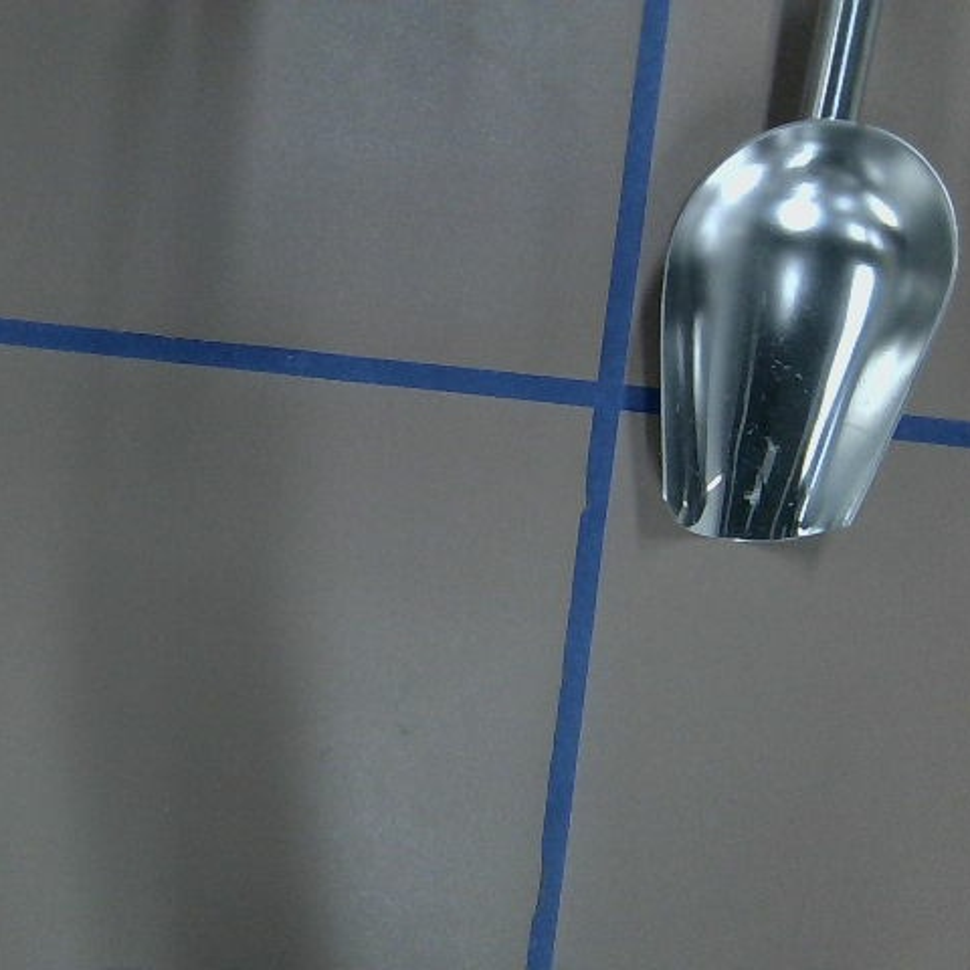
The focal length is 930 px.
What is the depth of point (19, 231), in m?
0.35
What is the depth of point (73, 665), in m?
0.36
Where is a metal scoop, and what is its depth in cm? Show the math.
Pixel: (795, 326)
Endpoints: (678, 223), (936, 329)
Span in the image = sqrt((936 - 678)^2 + (329 - 223)^2) = 279 px
Real span: about 9.2 cm
Distance = focal length * real span / span in the image = 930 * 9.2 / 279 = 30.7 cm
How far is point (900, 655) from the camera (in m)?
0.35
